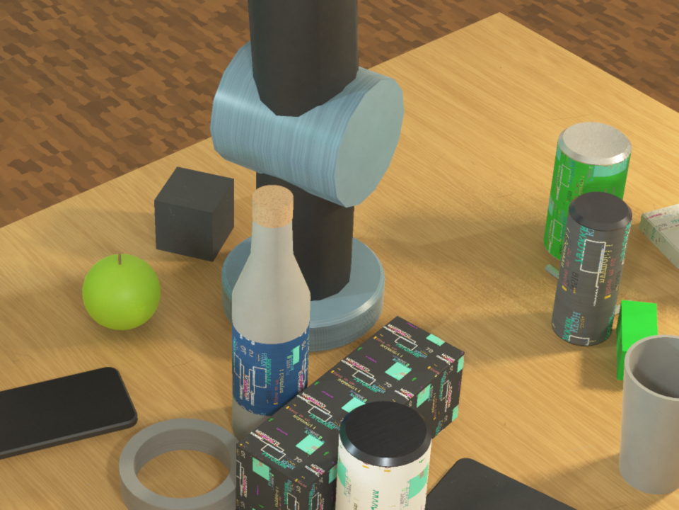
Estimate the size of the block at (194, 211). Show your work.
True size ≈ 7.9 cm
Edge pixels: (185, 255), (203, 172)
Apparent size = √((203 − 185)² + (255 − 172)²) = 85 px
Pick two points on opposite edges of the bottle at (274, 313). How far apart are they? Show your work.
True size ≈ 5.9 cm
Edge pixels: (232, 313), (309, 313)
Apparent size = 309 − 232 = 77 px
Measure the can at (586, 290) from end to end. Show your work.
True size ≈ 13.9 cm
Edge pixels: (578, 345), (603, 192)
Apparent size = √((603 − 578)² + (345 − 192)²) = 155 px
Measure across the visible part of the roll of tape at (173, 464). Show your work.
True size ≈ 9.0 cm
Edge pixels: (119, 464), (235, 464)
Apparent size = 235 − 119 = 116 px
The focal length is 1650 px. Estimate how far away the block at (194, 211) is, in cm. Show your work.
Distance from the camera = focal length × true size ÷ apparent size = 1650 × 7.9 ÷ 85 = 153.4 cm
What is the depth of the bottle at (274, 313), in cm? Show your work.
Distance from the camera = focal length × true size ÷ apparent size = 1650 × 5.9 ÷ 77 = 126.4 cm
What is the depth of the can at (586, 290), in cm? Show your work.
Distance from the camera = focal length × true size ÷ apparent size = 1650 × 13.9 ÷ 155 = 148.0 cm
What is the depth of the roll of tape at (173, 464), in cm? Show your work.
Distance from the camera = focal length × true size ÷ apparent size = 1650 × 9.0 ÷ 116 = 128.0 cm
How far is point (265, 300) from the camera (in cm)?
123.4
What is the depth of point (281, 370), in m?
1.271
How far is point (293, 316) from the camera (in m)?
1.244
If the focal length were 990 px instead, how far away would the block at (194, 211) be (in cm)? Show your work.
Distance from the camera = focal length × true size ÷ apparent size = 990 × 7.9 ÷ 85 = 92.0 cm
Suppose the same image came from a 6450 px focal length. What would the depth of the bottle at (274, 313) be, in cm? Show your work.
Distance from the camera = focal length × true size ÷ apparent size = 6450 × 5.9 ÷ 77 = 494.2 cm
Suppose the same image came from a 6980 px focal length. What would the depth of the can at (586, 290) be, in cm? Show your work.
Distance from the camera = focal length × true size ÷ apparent size = 6980 × 13.9 ÷ 155 = 625.9 cm
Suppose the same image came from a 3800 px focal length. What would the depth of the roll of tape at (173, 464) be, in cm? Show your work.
Distance from the camera = focal length × true size ÷ apparent size = 3800 × 9.0 ÷ 116 = 294.8 cm
